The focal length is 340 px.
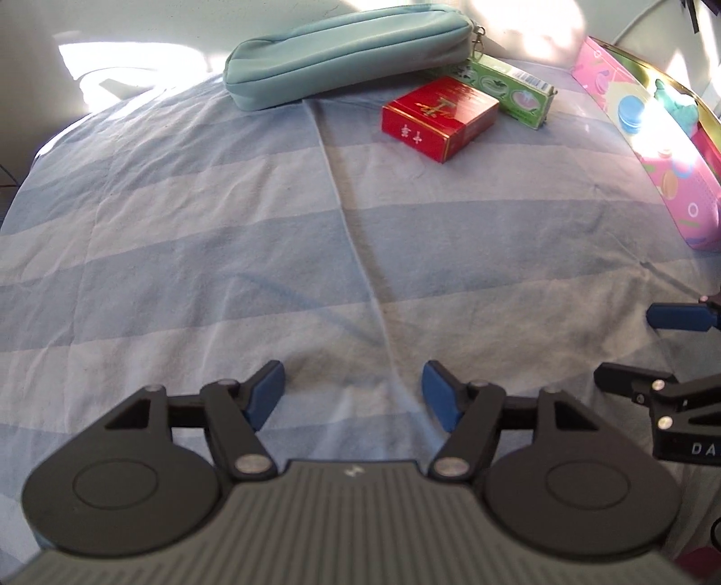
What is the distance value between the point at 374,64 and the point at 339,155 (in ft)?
0.279

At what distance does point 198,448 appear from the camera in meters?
0.138

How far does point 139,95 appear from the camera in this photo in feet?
0.942

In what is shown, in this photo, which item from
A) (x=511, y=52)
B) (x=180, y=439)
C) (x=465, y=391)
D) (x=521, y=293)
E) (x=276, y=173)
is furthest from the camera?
(x=511, y=52)

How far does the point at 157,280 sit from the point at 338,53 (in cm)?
20.8

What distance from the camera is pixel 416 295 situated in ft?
0.583

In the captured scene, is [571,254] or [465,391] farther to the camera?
[571,254]

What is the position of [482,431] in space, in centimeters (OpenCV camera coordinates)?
(3.1, 3.4, 7.2)

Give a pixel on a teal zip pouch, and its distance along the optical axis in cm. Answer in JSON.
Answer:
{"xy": [347, 54], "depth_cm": 21.1}

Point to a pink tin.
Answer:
(658, 149)

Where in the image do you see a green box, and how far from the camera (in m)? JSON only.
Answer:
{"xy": [512, 92], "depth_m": 0.233}

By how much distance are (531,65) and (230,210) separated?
0.409 m

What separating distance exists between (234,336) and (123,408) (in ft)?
0.313

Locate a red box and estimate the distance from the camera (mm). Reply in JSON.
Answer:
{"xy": [440, 116], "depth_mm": 211}

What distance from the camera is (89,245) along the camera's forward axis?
0.640 feet

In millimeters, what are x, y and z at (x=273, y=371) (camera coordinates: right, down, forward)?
(-32, 33, 131)

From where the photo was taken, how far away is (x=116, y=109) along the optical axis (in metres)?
0.277

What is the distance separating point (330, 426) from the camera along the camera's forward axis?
150 millimetres

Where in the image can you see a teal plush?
[676, 101]

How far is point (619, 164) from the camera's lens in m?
0.234

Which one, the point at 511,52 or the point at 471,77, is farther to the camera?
the point at 511,52

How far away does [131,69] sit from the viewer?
0.257 m
